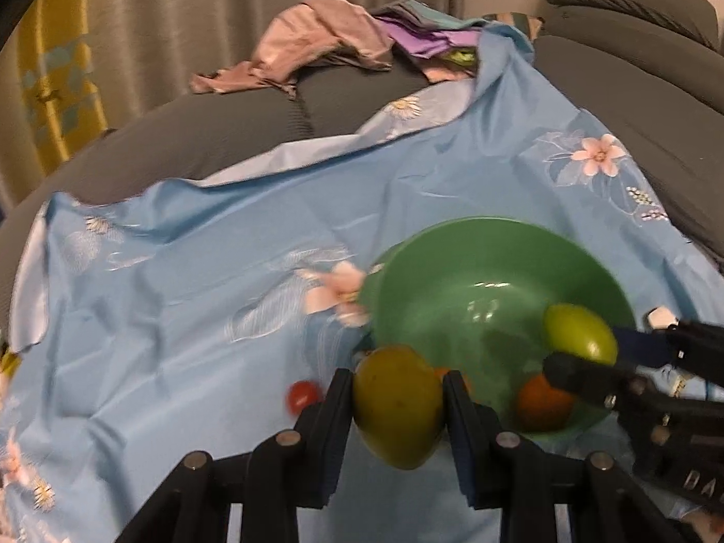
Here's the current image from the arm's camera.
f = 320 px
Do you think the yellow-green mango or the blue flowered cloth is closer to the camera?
yellow-green mango
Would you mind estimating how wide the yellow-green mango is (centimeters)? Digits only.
3.0
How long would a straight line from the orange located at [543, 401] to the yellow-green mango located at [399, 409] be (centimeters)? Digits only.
15.5
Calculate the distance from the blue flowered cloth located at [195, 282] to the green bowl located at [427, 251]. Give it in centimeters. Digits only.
28.8
